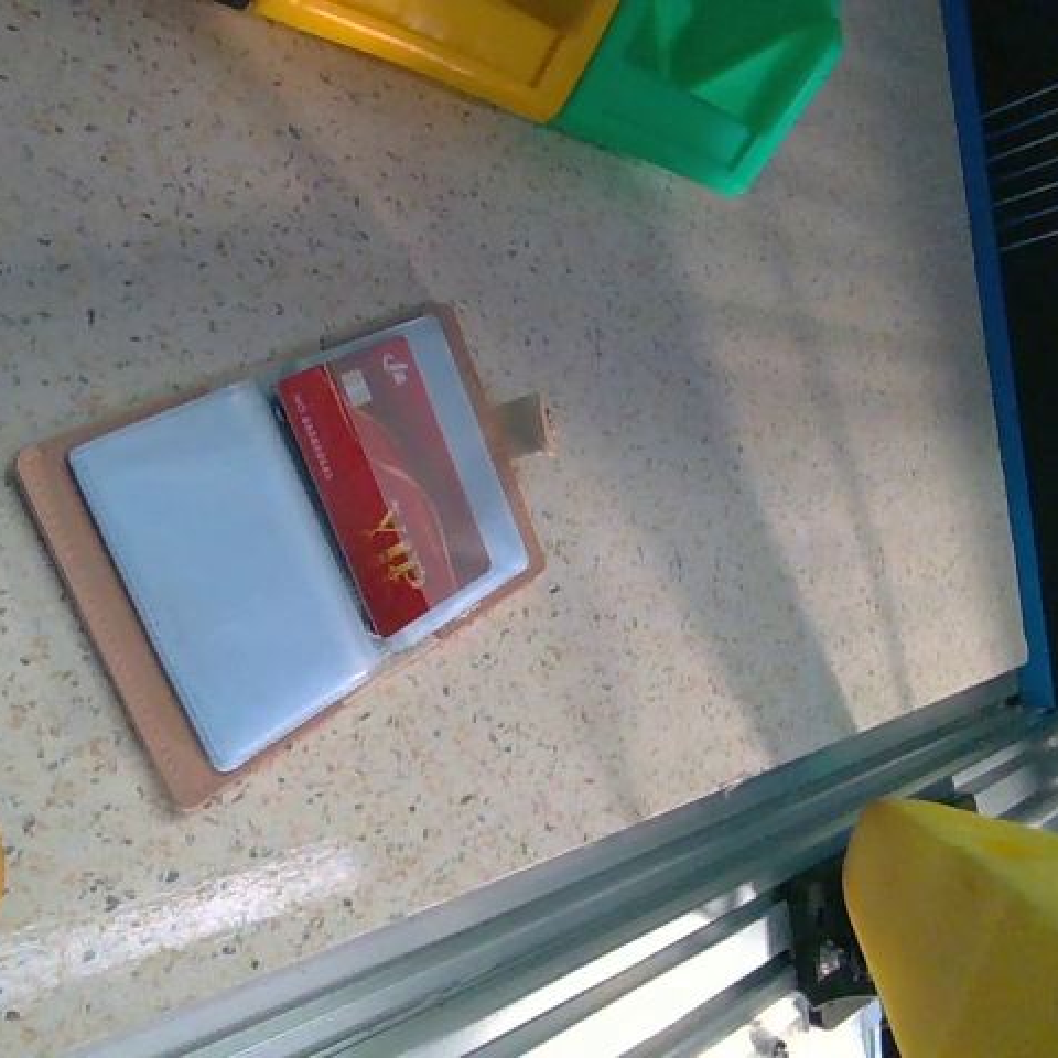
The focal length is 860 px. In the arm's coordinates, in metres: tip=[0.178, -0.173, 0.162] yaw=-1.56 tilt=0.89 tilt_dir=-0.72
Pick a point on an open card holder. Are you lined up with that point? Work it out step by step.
Open card holder: pixel (199, 574)
Spot straight below the gripper: (35, 734)
Offset right in the picture: about 0.038 m
Offset up in the picture: about 0.042 m
Picture right, in the arm's axes = (cos(yaw), sin(yaw)) = (cos(-1.56), sin(-1.56)) = (0.011, -1.000)
Picture up, in the arm's axes = (-sin(yaw), cos(yaw)) = (1.000, 0.011)
Move = offset right * picture right + offset up * picture up = 0.038 * (0.011, -1.000) + 0.042 * (1.000, 0.011) = (0.042, -0.038) m
Target = tip + move = (0.178, -0.173) + (0.042, -0.038) = (0.220, -0.211) m
Distance to move = sqrt(0.042^2 + (-0.038)^2) = 0.057 m
Lined up (within 0.02 m)? 0.057 >= 0.02, so no
